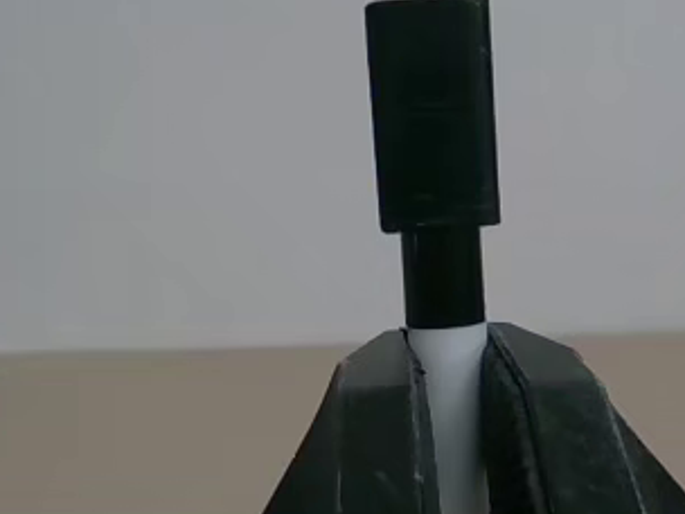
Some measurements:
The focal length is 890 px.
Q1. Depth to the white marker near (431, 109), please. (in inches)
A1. 3.5 in

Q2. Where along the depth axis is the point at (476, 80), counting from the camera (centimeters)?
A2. 9.0 cm

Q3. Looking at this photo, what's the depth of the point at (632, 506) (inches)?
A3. 2.5 in

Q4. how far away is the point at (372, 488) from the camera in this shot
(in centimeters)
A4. 6.6 cm

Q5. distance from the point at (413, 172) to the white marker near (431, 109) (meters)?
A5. 0.007 m

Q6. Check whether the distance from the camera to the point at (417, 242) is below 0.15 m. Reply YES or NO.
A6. YES

